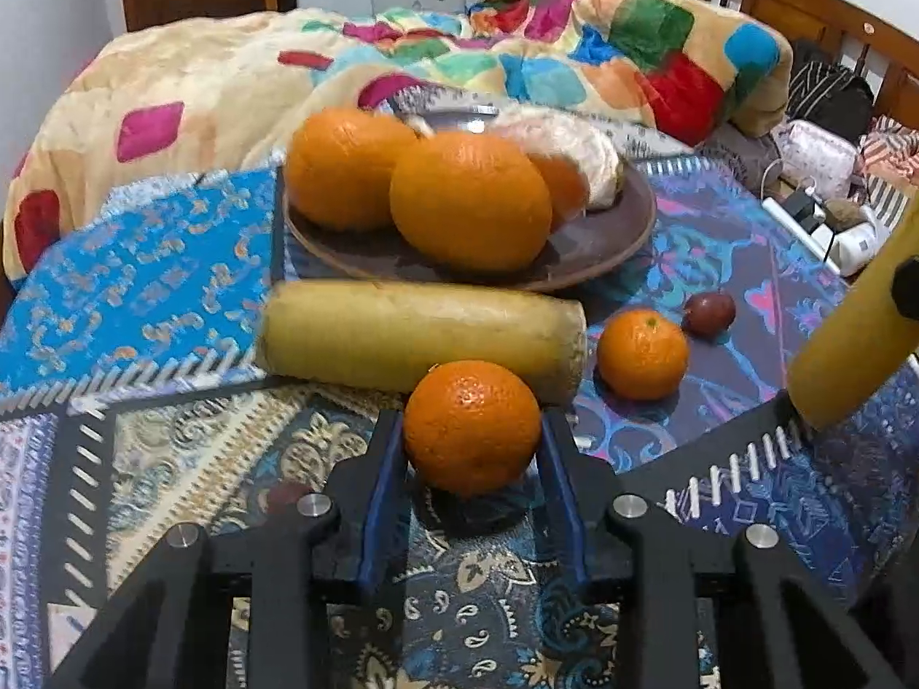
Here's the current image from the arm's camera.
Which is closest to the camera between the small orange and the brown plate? small orange
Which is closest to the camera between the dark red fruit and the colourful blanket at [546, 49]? dark red fruit
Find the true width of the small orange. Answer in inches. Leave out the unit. 1.4
